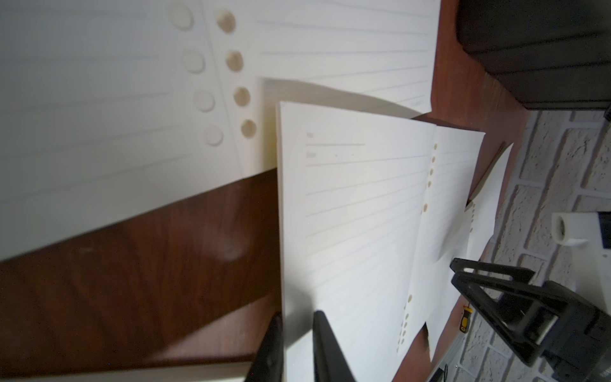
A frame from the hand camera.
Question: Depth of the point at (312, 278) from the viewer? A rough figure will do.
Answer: 4 in.

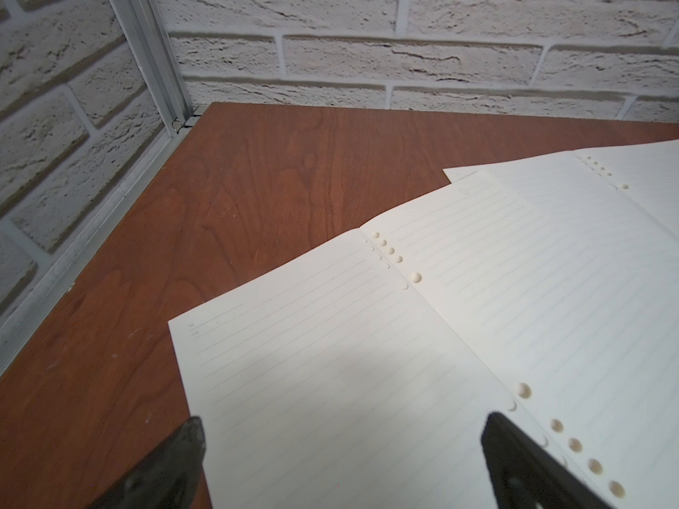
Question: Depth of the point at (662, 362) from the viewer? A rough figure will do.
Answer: 6 in.

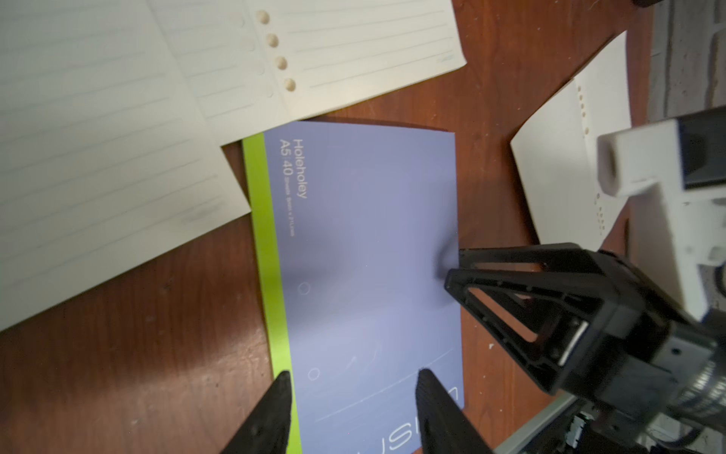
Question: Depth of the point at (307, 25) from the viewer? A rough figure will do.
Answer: 5 in.

